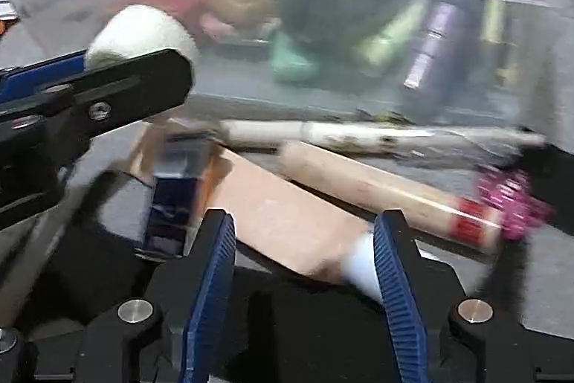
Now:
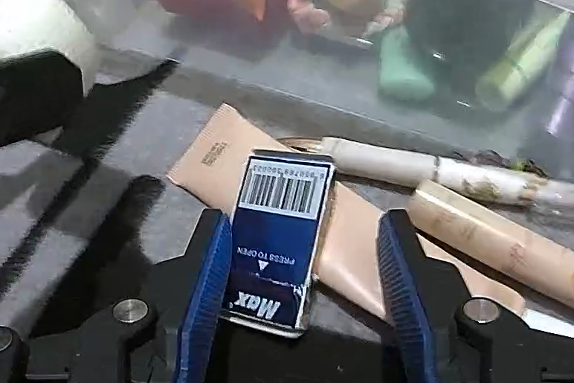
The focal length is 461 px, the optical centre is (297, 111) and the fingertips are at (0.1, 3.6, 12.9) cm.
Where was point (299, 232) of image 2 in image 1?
[186, 188]
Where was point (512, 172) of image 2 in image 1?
[375, 124]
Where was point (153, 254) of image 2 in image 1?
[113, 228]
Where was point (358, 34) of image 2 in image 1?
[254, 36]
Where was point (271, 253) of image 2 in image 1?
[176, 208]
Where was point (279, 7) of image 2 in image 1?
[195, 28]
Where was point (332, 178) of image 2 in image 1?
[217, 148]
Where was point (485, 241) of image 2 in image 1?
[335, 181]
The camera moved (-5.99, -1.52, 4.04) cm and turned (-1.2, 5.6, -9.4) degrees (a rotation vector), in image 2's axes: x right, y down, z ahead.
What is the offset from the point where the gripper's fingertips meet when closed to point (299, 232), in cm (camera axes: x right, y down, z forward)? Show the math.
Match in image 1: (186, 188)
Lens distortion: small
Corrected for the turn = (186, 188) rotated by (1.2, -5.6, 9.4) degrees = (127, 157)
Shift in x = 127 - 299 = -172 px
Pixels from centre = 127 - 297 = -170 px
Depth = (focal length × move right - pixels from centre × move ahead) / shift = (461 × (-5.99) - (-170) × 4.04) / (-172) = (-2761.39 - (-686.8)) / (-172) = -2074.59 / (-172) = 12.1 cm
Right of the camera = (x - centre x) × depth / focal length = (299 - 297) × 12.1 / 461 = 0.1 cm
Down from the camera = (y - centre y) × depth / focal length = (232 - 111) × 12.1 / 461 = 3.2 cm
From the fingertips = (right, down, depth) - fingertips = (0.1, 3.2, 12.1) - (0.1, 3.6, 12.9) = (0.0, -0.4, -0.8) cm
Would closing now pinch that exact spot? yes
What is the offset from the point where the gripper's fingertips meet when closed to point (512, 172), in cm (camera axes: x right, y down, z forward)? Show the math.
Match in image 1: (375, 124)
Lens distortion: too large to triangulate
Depth ≈ 14.0 cm
Right of the camera ≈ 7.1 cm
Down from the camera ≈ 2.0 cm
From the fingertips = (right, down, depth) - fingertips = (7.1, 2.0, 14.0) - (0.1, 3.6, 12.9) = (7.0, -1.6, 1.1) cm
Would closing now pinch that exact spot? no
